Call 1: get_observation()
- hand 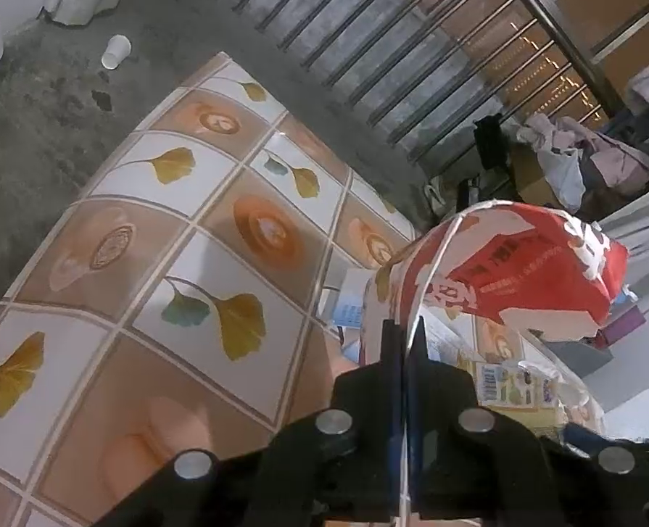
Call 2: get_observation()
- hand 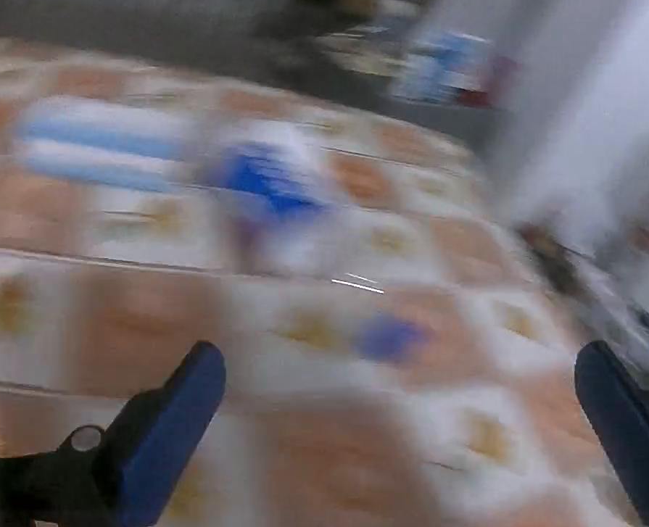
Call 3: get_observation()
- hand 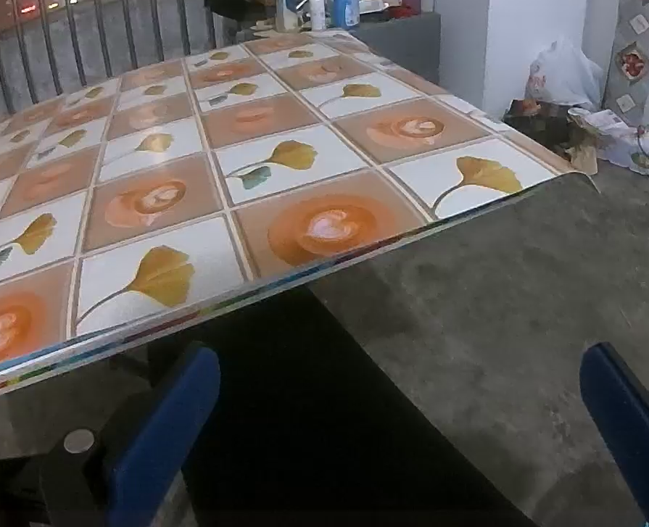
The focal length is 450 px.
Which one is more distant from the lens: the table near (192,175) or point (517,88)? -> point (517,88)
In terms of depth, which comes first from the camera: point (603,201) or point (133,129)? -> point (133,129)
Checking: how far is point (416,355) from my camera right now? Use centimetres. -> 69
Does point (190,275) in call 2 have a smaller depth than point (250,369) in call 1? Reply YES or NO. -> NO
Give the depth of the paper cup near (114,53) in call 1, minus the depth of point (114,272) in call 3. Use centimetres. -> 71
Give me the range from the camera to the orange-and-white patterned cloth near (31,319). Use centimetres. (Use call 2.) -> 21
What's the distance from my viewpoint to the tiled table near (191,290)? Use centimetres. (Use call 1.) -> 22
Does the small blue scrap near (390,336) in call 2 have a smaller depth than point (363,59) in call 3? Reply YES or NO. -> YES
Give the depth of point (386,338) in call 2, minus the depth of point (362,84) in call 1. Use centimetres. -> -168
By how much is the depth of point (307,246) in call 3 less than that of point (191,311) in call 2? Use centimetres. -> 5
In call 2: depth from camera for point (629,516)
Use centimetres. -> 24
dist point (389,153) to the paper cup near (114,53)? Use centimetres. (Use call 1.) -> 140
